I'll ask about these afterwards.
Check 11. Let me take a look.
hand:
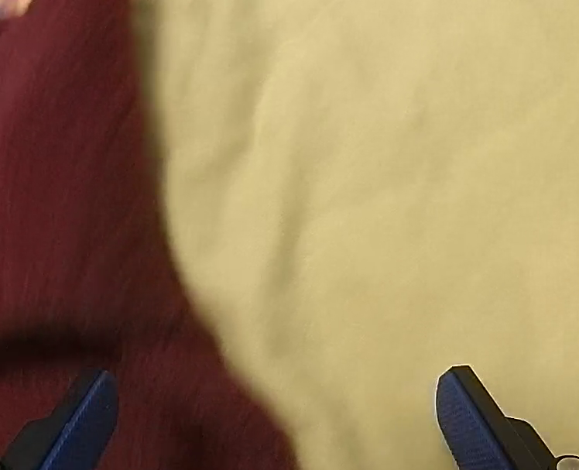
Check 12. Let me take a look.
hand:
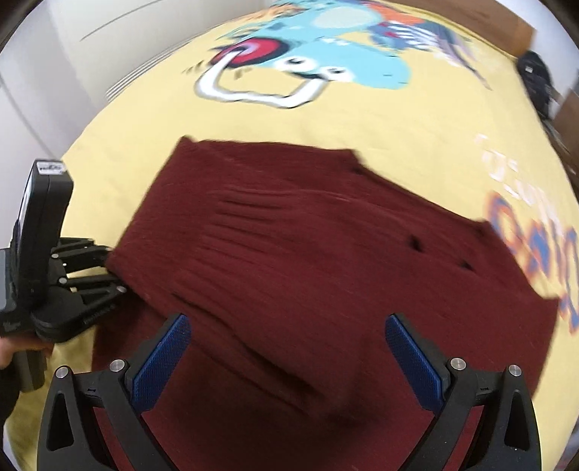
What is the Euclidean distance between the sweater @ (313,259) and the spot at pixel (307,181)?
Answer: 82 mm or so.
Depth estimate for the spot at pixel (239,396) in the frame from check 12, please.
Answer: 145 mm, roughly.
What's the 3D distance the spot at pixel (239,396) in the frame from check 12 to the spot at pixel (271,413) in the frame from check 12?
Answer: It comes to 28 mm.
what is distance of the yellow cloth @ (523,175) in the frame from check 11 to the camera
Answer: About 163 mm from the camera.
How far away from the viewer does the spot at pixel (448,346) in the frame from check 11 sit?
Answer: Its depth is about 150 mm.
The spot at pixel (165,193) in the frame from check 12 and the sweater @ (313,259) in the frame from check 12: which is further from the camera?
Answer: The more distant is the spot at pixel (165,193) in the frame from check 12.
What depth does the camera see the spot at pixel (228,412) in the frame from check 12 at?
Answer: Roughly 139 mm from the viewpoint.
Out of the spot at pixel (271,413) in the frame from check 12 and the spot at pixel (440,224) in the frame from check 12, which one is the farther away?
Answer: The spot at pixel (440,224) in the frame from check 12.
